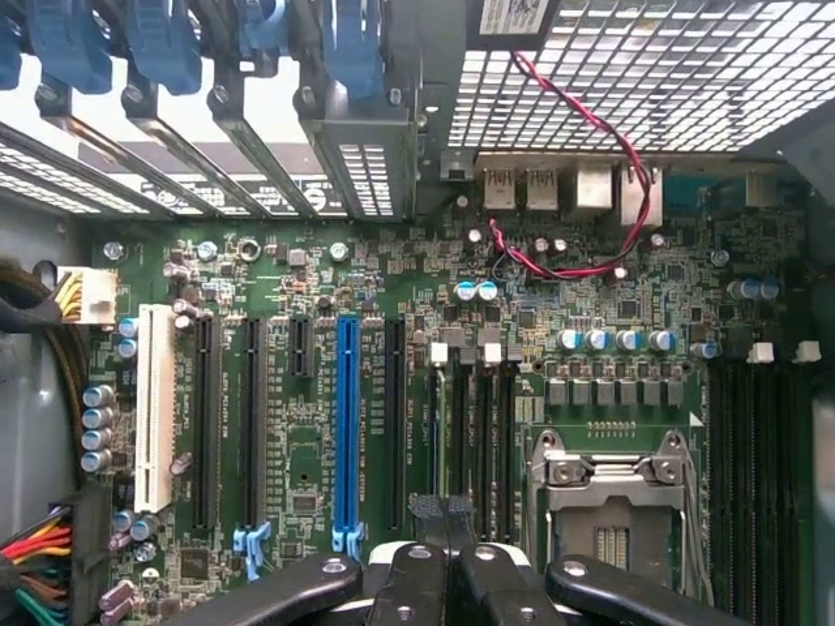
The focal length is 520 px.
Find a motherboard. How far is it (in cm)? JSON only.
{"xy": [358, 371], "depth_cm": 22.0}
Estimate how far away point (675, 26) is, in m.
0.114
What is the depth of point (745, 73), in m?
0.135
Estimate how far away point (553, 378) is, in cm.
22.4
